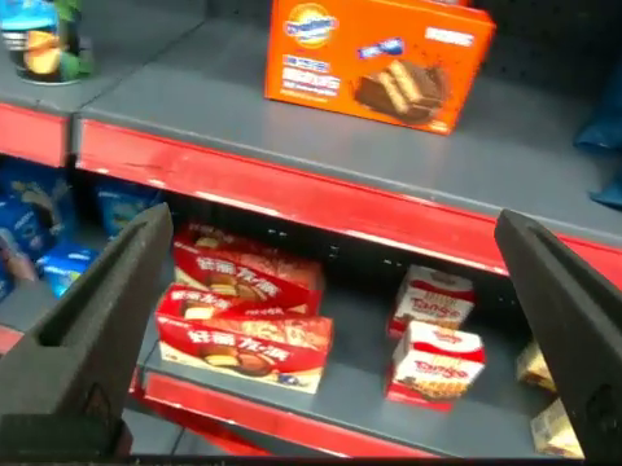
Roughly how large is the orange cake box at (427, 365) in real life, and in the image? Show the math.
Physical size ~ 11.7 cm
Edges: (392, 357), (477, 376)
Size in the image = sqrt((477 - 392)**2 + (376 - 357)**2) = 87 px
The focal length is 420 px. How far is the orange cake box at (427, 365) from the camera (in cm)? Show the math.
Depth = focal length * physical size / size in the image = 420 * 11.7 / 87 = 56.5 cm
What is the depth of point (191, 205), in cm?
73.3
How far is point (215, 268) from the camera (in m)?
0.63
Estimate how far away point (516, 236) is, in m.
0.11
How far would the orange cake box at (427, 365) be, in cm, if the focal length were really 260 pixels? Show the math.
Depth = focal length * physical size / size in the image = 260 * 11.7 / 87 = 35.0 cm
